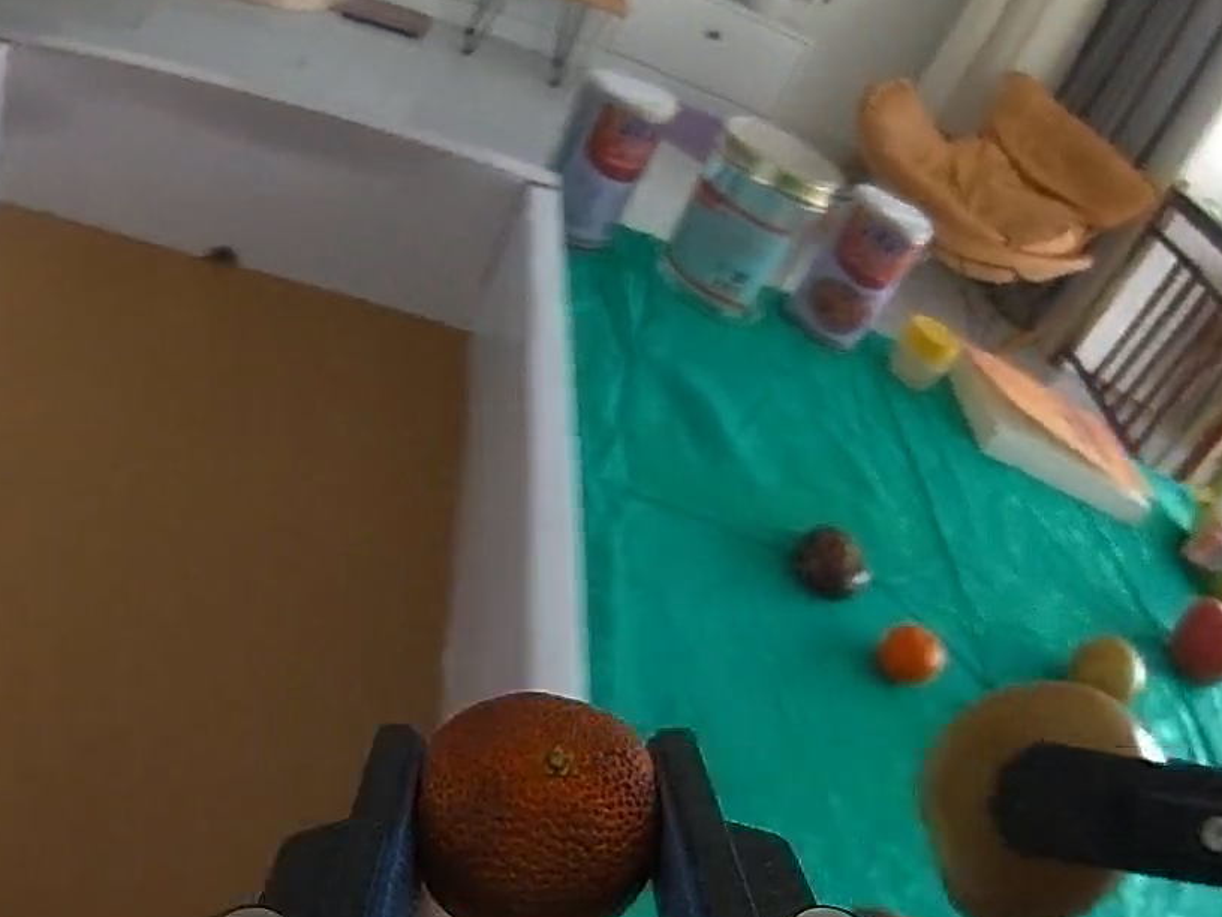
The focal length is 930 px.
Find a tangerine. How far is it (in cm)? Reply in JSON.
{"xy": [536, 806], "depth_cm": 10.3}
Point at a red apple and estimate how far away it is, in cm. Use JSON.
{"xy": [1210, 645], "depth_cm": 55.7}
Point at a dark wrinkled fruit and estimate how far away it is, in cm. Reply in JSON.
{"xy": [827, 562], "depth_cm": 46.9}
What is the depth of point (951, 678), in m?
0.47
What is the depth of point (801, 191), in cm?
58.9
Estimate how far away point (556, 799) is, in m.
0.10
